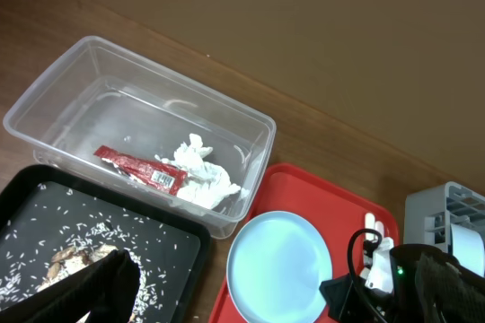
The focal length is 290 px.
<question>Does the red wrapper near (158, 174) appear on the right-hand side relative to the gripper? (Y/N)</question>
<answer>N</answer>
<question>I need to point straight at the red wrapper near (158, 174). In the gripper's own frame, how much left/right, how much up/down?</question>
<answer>18.2 cm to the left; 14.0 cm down</answer>
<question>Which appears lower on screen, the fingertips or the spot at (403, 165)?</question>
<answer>the fingertips</answer>
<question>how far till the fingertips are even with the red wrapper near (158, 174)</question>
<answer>around 31.8 cm</answer>
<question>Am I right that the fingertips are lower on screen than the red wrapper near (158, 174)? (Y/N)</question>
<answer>Y</answer>
